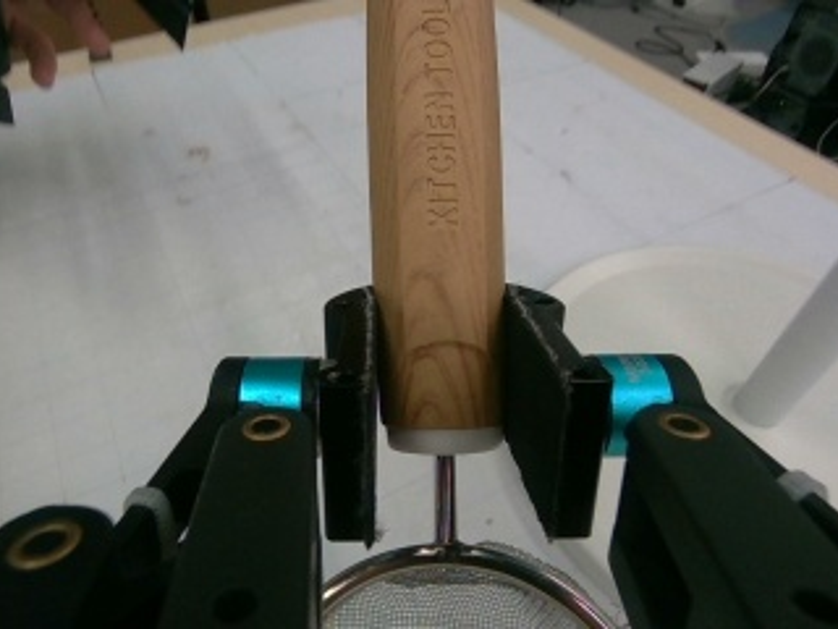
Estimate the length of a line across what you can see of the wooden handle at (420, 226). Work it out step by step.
Real size ≈ 2.2 cm
Edge pixels: (374, 228), (502, 224)
Size in pixels = √((502 − 374)² + (228 − 224)²) = 128 px
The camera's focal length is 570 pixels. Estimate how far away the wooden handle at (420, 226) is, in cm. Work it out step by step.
Depth = focal length × real size ÷ size in pixels = 570 × 2.2 ÷ 128 = 9.8 cm
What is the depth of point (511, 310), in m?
0.094
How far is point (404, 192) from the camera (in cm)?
9.5
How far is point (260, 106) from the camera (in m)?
0.454
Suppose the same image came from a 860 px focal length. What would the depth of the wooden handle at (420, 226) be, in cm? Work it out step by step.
Depth = focal length × real size ÷ size in pixels = 860 × 2.2 ÷ 128 = 14.8 cm
